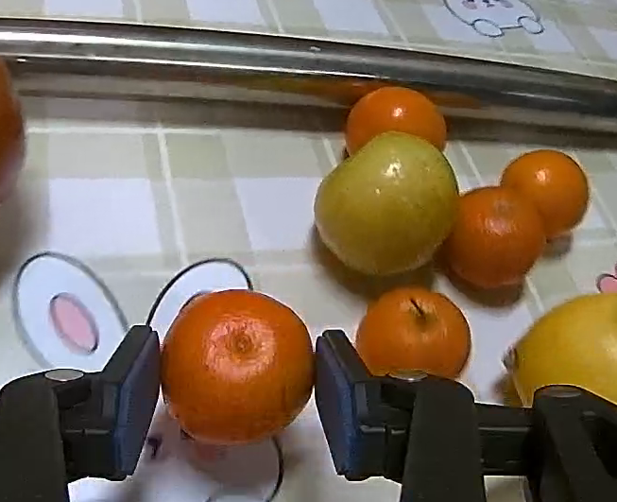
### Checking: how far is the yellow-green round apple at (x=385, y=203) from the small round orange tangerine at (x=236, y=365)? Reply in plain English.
Approximately 9.8 cm.

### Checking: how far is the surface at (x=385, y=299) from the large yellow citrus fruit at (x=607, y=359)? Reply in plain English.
Approximately 7.4 cm.

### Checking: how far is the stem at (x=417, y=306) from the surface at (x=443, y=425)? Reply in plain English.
Approximately 13.0 cm.

